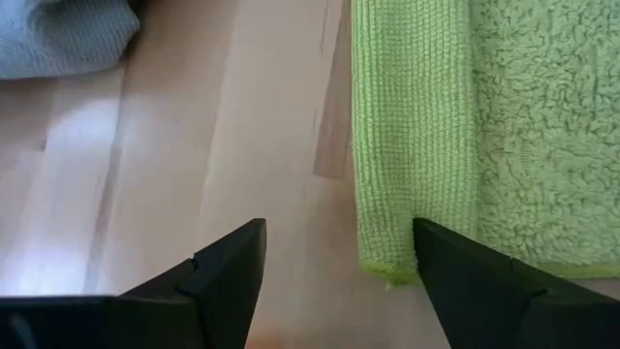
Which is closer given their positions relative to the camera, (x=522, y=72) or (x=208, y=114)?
(x=522, y=72)

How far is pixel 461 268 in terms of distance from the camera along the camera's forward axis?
0.255 ft

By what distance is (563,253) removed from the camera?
95mm

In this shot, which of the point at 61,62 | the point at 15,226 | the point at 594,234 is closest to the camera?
the point at 594,234

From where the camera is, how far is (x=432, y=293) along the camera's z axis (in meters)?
0.094

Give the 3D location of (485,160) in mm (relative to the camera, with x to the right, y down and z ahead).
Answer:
(56, -6, 101)

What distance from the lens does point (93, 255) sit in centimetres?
13.6

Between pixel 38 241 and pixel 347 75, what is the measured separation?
15.7cm

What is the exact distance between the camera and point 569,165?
0.095 metres

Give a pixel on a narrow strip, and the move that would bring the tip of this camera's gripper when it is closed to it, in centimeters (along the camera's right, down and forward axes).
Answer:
(415, 136), offset (2.4, -3.3, -0.6)

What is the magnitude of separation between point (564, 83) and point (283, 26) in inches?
3.78

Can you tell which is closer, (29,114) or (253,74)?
(253,74)

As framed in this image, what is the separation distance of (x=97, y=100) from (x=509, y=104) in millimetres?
164

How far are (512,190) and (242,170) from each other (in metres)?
0.093

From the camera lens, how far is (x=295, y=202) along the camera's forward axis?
11.5cm

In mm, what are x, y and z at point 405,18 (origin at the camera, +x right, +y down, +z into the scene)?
(31, -54, 105)

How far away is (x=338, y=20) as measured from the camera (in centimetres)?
11.4

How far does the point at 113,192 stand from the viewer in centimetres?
13.4
